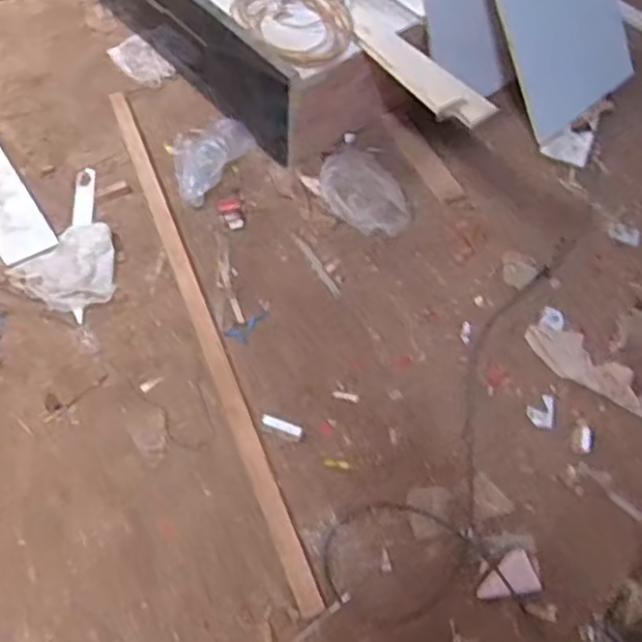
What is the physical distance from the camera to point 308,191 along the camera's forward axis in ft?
6.728

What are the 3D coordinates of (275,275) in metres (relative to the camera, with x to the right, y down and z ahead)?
(-0.132, -0.132, 1.917)

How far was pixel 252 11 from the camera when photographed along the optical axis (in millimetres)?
2057

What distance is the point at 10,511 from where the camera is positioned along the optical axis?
1508mm

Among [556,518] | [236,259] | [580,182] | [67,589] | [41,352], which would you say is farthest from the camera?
[580,182]

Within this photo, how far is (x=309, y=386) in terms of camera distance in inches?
67.69

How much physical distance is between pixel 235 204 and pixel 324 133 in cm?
36.3

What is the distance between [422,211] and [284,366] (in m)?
0.658

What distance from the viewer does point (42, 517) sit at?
1500mm

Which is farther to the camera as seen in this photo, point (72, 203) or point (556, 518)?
point (72, 203)

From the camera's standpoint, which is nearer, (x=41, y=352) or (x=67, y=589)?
(x=67, y=589)

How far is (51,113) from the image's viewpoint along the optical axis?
2.222m

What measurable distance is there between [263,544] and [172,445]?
1.097ft

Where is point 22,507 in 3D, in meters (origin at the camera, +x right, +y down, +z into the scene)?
(-0.676, 0.422, 1.513)

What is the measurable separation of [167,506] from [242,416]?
27.7 centimetres

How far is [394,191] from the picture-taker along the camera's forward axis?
6.545 ft

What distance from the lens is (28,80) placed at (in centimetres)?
230.4

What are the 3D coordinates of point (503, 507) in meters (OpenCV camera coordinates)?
(0.430, 0.439, 1.575)

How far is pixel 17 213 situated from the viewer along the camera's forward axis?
1968mm

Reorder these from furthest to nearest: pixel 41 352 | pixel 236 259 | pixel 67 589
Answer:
1. pixel 236 259
2. pixel 41 352
3. pixel 67 589

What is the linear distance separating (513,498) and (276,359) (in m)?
0.683

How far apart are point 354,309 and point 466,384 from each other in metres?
0.370

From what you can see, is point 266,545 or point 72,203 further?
point 72,203
